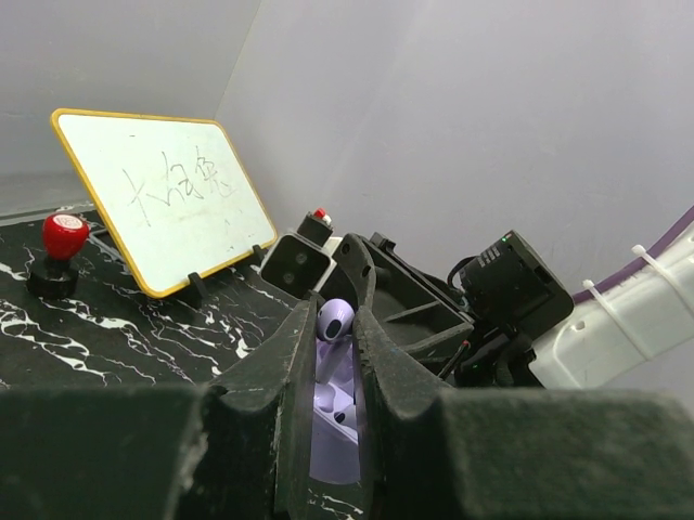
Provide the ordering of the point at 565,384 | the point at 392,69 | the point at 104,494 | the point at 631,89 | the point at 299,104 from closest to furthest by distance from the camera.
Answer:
the point at 104,494 < the point at 565,384 < the point at 631,89 < the point at 392,69 < the point at 299,104

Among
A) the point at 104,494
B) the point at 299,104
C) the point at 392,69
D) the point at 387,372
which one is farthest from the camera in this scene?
the point at 299,104

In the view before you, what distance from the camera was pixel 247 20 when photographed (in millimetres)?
664

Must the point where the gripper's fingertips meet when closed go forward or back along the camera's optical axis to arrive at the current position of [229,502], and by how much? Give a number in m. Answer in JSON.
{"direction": "back", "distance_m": 0.103}

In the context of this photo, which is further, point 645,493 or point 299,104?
point 299,104

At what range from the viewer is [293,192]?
717mm

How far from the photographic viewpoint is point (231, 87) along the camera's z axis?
0.714 meters

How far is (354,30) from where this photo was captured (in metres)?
0.622

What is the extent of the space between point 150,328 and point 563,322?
37.6 cm

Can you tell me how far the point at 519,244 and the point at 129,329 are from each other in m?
0.361

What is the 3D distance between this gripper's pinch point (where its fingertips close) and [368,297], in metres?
0.071

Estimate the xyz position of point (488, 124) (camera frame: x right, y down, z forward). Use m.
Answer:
(0.208, -0.194, 0.589)

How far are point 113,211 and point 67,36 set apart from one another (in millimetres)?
194

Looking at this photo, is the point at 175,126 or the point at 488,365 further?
the point at 175,126

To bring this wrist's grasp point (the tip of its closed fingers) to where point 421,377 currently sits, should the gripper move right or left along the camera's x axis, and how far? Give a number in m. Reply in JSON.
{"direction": "right", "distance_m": 0.018}

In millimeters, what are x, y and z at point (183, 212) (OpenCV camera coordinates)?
(-189, -61, 517)

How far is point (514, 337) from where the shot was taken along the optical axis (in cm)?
31.2

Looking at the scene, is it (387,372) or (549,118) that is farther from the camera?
(549,118)

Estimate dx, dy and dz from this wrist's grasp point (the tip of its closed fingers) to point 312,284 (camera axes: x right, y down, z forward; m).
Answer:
(-0.018, -0.003, 0.172)

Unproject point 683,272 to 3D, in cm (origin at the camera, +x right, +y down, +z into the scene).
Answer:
(22.8, 0.6, 27.8)

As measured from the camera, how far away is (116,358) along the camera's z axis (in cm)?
38.0

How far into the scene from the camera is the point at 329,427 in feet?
0.511

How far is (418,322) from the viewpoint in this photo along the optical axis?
0.231 metres

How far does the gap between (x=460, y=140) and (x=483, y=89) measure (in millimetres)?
73

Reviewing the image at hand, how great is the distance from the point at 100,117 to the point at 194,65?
22.4cm

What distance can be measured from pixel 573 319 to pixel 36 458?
33.8 cm

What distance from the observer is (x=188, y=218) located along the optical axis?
0.520 metres
